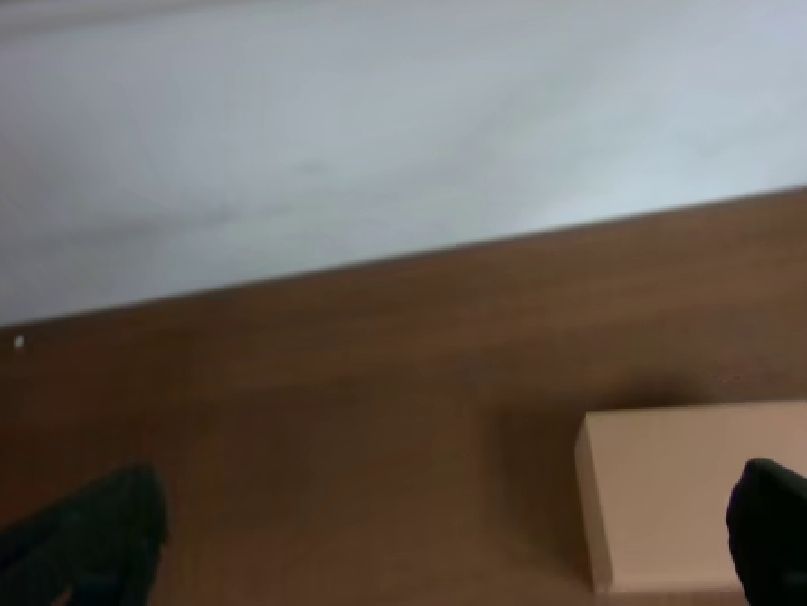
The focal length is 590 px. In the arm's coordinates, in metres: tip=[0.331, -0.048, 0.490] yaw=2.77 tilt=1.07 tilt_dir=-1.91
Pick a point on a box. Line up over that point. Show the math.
Box: at (663, 458)
Where the gripper would land: below the image
Offset right in the image ≈ 0.154 m
Offset up in the image ≈ 0.136 m
Image right, in the arm's axes = (cos(yaw), sin(yaw)) = (cos(2.77), sin(2.77)) = (-0.932, 0.363)
Image up, in the arm's axes = (-sin(yaw), cos(yaw)) = (-0.363, -0.932)
Move = offset right × image right + offset up × image up = 0.154 × (-0.932, 0.363) + 0.136 × (-0.363, -0.932) = (-0.193, -0.071) m
New position = tip + move = (0.331, -0.048) + (-0.193, -0.071) = (0.138, -0.119) m
Length of the move = √((-0.193)² + (-0.071)²) = 0.206 m
Already lined up (within 0.02 m)? 0.206 ≥ 0.02, so no
